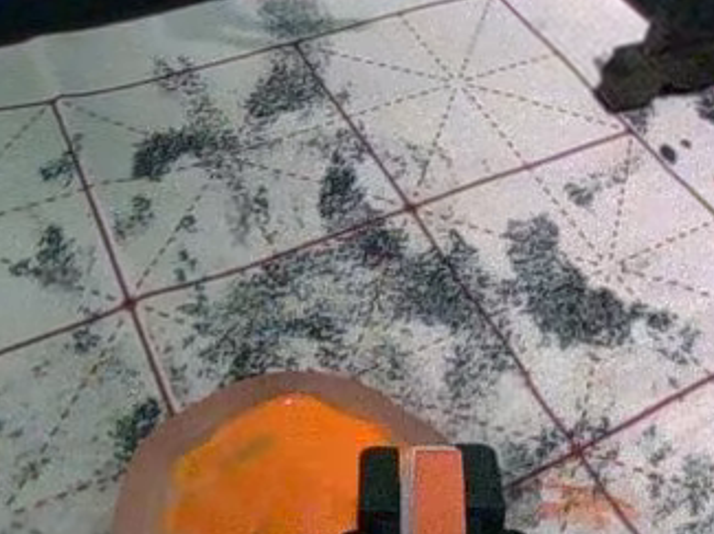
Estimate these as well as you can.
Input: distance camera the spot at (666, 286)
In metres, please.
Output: 0.283
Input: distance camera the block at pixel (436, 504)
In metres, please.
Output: 0.153
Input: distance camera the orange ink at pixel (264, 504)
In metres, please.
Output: 0.219
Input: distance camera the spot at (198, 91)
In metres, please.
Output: 0.330
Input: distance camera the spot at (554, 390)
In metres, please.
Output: 0.258
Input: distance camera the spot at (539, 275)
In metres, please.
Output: 0.283
